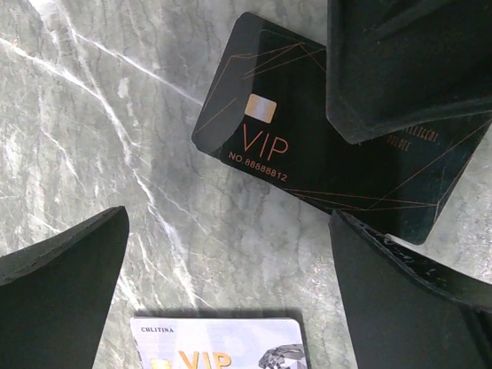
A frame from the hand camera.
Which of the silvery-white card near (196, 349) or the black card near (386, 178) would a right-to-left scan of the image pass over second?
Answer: The silvery-white card
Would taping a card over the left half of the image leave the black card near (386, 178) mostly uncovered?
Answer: Yes
